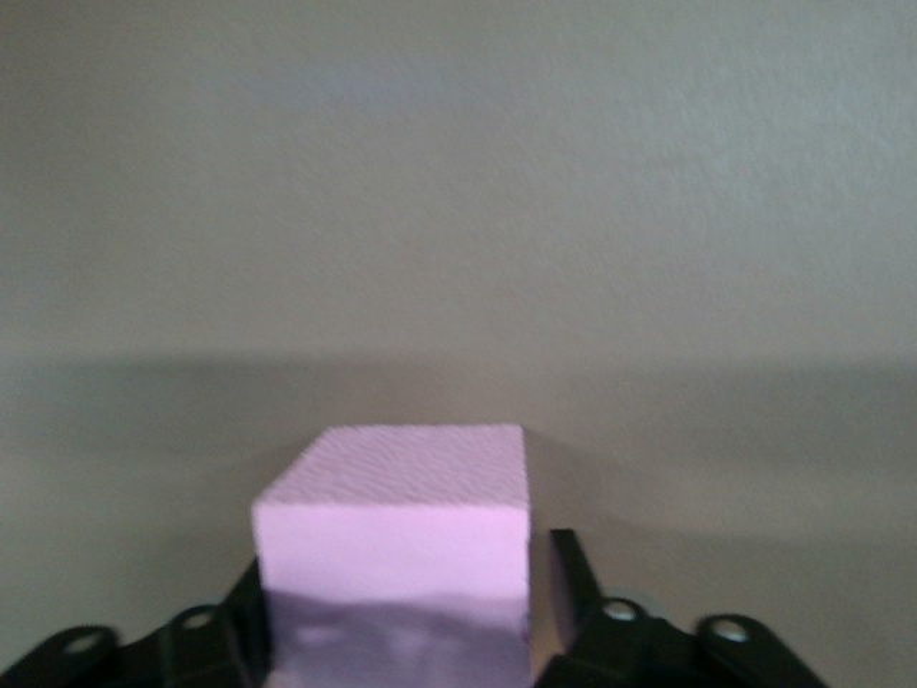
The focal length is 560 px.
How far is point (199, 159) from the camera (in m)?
0.166
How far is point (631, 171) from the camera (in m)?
0.157
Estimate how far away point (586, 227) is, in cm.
16.0
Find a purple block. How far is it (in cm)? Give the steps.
Location: (393, 529)
Edge pixels: (260, 556), (526, 556)
Size in pixels = 526 − 260 = 266 px
Actual size ≈ 5.9 cm
Depth = focal length × actual size ÷ size in pixels = 560 × 5.9 ÷ 266 = 12.4 cm
